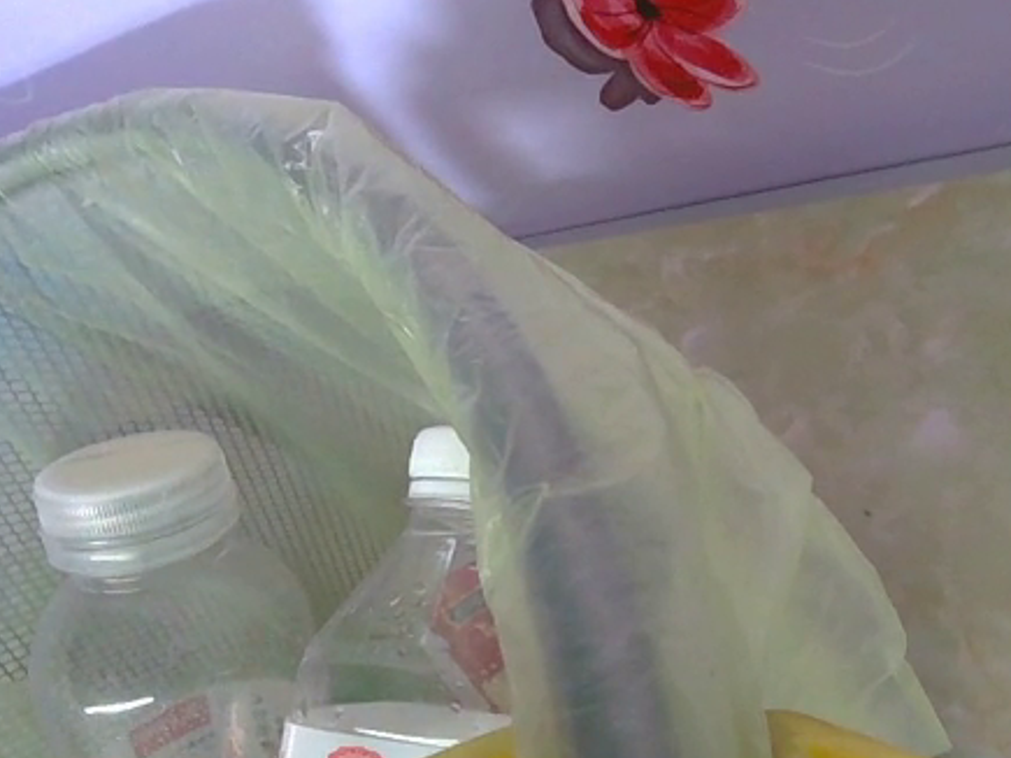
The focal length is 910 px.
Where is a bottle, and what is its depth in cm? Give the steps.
Position in the image: (175, 628)
Edge pixels: (35, 699), (310, 626)
Span in pixels = sqrt((310 - 35)^2 + (699 - 626)^2) = 285 px
True span: about 6.7 cm
Depth = focal length * true span / span in pixels = 910 * 6.7 / 285 = 21.4 cm
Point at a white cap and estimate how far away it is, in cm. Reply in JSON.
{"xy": [128, 505], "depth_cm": 19.8}
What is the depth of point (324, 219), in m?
0.099
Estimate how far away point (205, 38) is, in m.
0.405
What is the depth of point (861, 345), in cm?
38.3
